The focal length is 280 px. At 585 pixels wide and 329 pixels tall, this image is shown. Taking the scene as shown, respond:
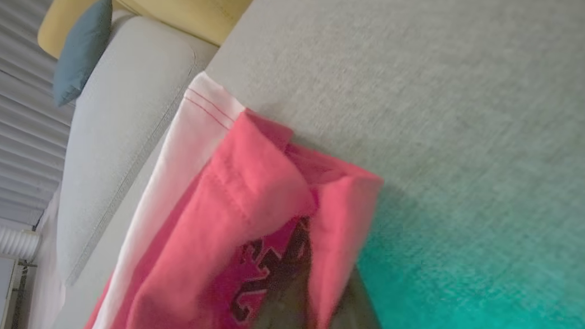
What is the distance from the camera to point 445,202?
0.288 feet

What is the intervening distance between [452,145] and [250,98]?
0.140m

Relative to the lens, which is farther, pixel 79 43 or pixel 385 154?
pixel 79 43

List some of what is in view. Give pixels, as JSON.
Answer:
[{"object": "garment", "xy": [229, 196]}]

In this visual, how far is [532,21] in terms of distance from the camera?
9.4 cm

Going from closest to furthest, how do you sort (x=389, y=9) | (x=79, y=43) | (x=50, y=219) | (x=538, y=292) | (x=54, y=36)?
(x=538, y=292) → (x=389, y=9) → (x=79, y=43) → (x=54, y=36) → (x=50, y=219)

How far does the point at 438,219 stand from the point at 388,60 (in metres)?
0.079

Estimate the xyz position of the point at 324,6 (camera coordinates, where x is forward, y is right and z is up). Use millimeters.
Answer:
(188, 21, 100)

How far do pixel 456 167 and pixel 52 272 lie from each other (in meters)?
2.795

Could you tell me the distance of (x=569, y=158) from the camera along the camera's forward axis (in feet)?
0.234

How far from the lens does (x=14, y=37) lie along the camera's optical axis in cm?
272.0

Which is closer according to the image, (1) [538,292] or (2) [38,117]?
(1) [538,292]

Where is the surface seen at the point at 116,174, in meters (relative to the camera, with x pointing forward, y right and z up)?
(0.501, -0.305, -0.018)

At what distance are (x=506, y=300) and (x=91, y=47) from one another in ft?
5.563

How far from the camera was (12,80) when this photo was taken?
2817 millimetres

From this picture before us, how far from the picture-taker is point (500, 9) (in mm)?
104

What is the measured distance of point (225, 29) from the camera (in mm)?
460

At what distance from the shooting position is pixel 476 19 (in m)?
0.109
